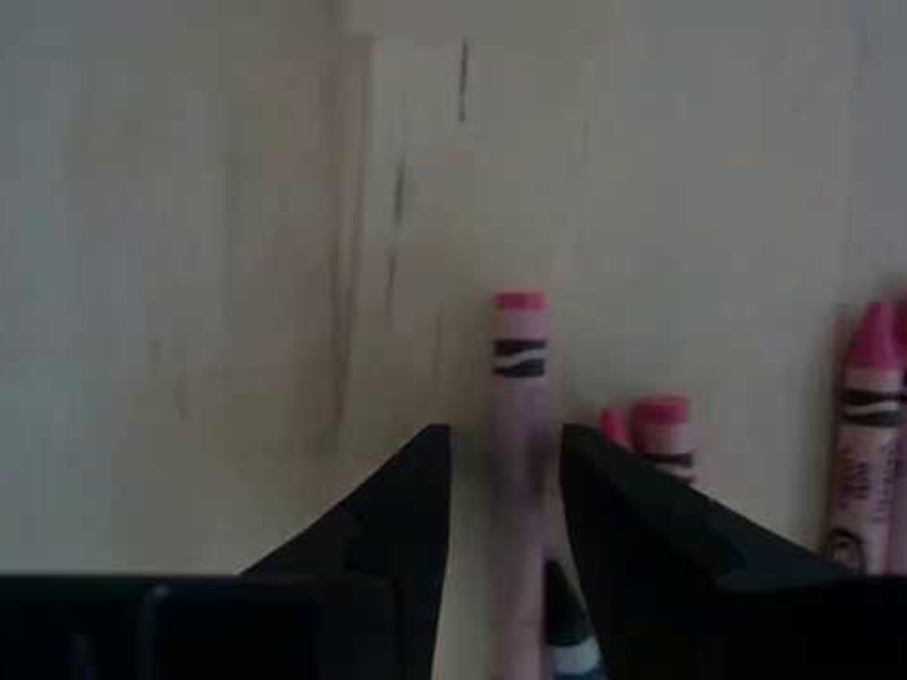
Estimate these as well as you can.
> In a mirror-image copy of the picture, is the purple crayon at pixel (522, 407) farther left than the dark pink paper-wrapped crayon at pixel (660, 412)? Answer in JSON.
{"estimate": "no"}
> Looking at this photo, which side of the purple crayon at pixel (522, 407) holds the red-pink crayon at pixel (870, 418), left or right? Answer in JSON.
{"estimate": "right"}
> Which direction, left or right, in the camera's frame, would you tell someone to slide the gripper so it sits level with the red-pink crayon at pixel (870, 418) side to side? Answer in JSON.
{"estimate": "right"}
